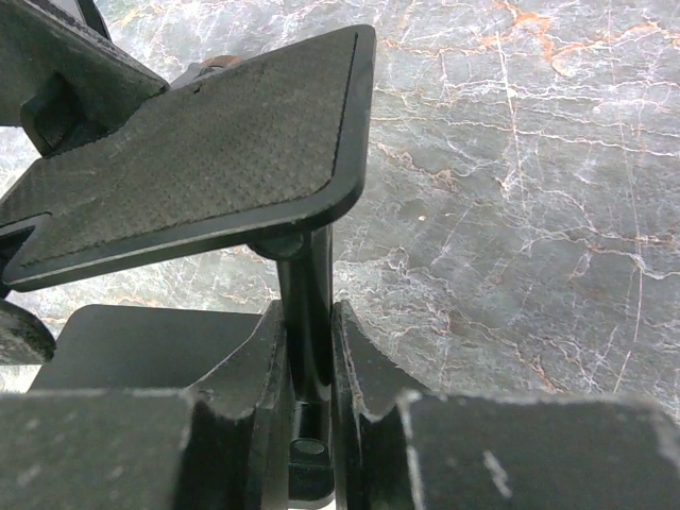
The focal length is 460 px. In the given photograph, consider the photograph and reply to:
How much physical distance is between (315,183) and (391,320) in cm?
15.4

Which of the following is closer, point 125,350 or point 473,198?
point 125,350

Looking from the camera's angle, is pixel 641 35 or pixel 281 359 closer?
pixel 281 359

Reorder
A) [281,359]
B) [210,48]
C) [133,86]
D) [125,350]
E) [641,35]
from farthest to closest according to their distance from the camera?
[210,48] > [641,35] > [125,350] > [133,86] > [281,359]

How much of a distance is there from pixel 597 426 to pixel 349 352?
0.222 feet

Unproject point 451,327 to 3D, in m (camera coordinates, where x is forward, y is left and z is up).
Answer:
(0.197, -0.047, -0.031)

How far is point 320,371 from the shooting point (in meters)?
0.11

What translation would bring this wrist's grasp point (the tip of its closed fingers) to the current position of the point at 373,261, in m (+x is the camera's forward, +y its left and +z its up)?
(0.074, -0.025, 0.014)

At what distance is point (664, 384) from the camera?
158 mm

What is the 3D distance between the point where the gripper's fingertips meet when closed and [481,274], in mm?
84

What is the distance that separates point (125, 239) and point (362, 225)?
0.17 m

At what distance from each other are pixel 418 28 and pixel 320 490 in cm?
22.9

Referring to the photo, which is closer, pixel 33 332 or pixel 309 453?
pixel 33 332

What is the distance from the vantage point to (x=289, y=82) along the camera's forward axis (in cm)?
9.1

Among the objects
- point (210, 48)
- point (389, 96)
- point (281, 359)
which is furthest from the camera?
point (210, 48)

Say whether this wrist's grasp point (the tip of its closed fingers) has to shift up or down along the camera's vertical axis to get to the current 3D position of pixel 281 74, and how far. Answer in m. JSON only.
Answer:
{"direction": "up", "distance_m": 0.055}

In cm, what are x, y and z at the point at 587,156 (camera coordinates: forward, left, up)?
(18.9, -9.9, 4.0)

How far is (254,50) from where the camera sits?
310 mm

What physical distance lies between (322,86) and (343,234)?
0.15 metres

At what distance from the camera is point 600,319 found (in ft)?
0.56

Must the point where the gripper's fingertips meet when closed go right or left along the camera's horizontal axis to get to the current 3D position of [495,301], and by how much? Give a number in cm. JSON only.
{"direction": "right", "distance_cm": 7.3}

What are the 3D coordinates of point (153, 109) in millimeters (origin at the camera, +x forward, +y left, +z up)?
(110, 46, 36)

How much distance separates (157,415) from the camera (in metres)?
0.03

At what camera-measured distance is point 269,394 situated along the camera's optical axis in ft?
0.25

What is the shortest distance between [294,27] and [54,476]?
312mm

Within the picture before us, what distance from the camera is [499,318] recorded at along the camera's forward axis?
0.19 m

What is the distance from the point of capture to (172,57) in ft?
1.17
